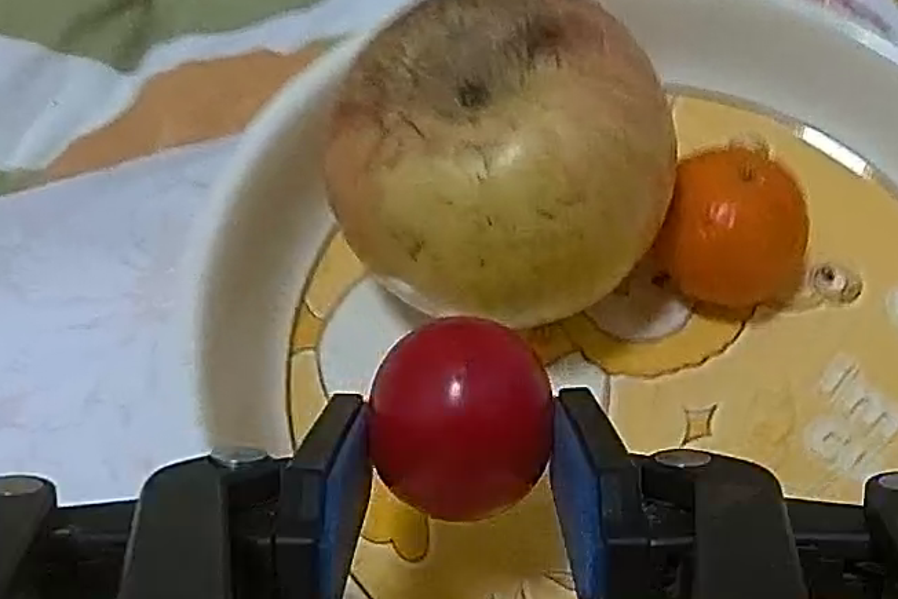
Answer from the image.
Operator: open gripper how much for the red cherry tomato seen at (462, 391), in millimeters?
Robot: About 25 millimeters
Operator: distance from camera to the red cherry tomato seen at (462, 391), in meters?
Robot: About 0.138 meters
